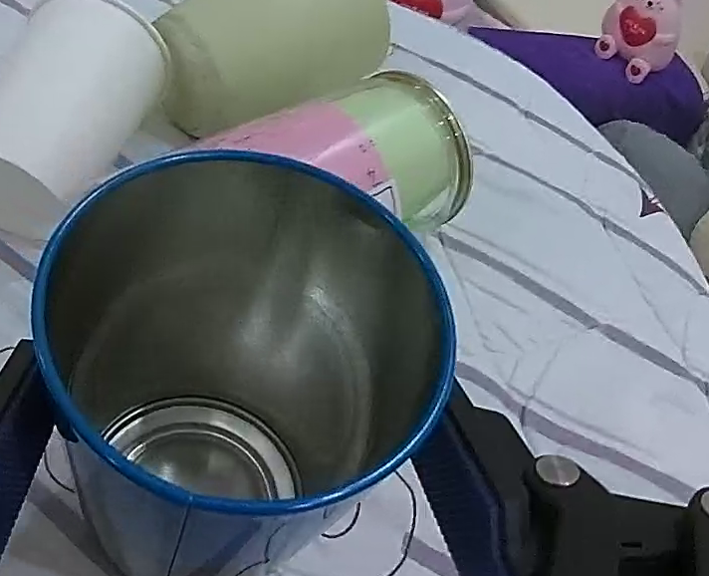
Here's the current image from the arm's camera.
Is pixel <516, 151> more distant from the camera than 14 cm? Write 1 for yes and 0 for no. 1
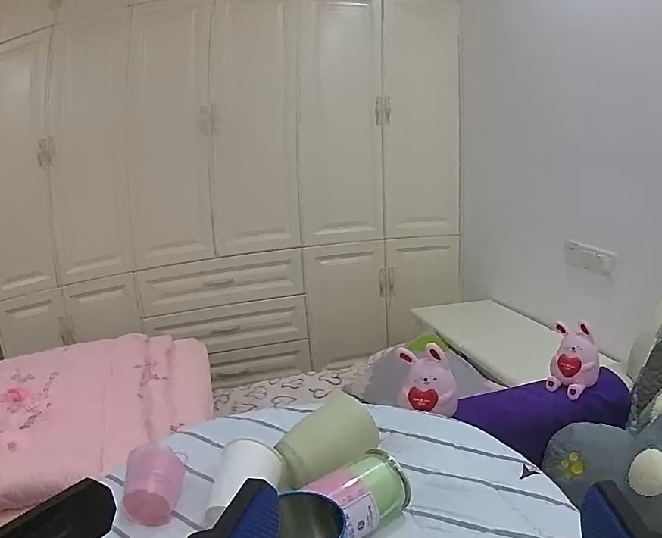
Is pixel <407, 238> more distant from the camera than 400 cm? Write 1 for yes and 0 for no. 0
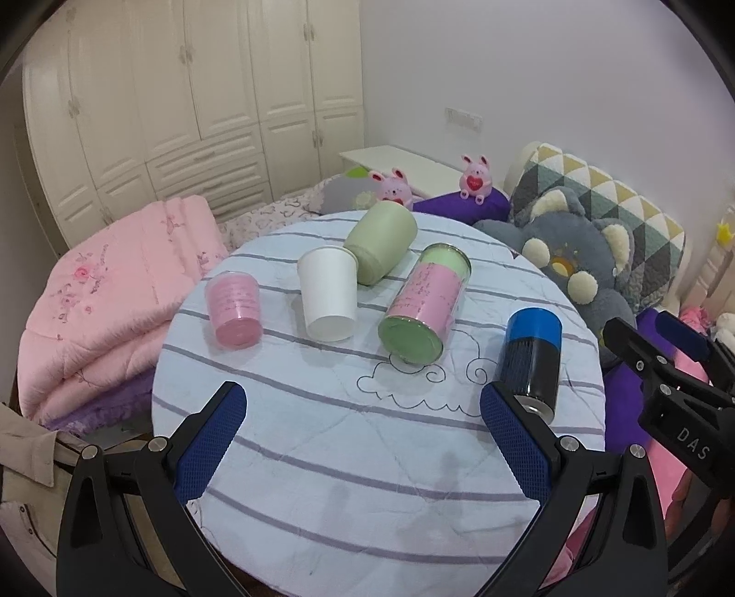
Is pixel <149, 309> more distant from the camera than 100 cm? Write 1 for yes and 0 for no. 0
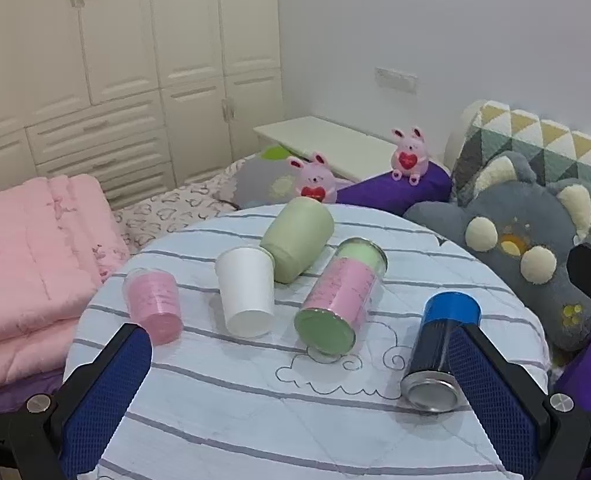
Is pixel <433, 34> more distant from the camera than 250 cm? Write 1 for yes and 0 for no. 0
